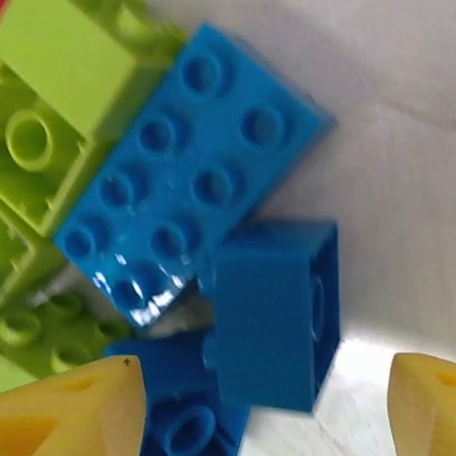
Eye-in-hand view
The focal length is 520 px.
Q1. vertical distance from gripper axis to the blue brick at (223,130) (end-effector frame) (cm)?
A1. Up by 3.6 centimeters

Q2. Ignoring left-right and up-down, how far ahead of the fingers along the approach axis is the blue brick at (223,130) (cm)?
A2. ~3.2 centimeters

